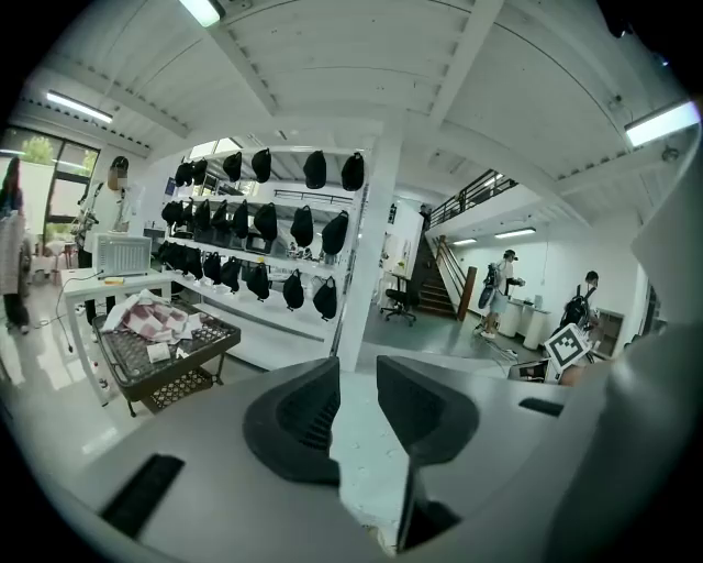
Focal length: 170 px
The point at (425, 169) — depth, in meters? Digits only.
5.626
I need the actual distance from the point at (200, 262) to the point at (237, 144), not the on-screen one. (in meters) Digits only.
6.146
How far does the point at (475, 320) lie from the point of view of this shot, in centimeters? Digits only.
363.8
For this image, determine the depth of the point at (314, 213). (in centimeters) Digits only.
118.3
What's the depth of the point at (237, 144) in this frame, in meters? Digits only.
4.124
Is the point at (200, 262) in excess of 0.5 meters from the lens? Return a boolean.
True
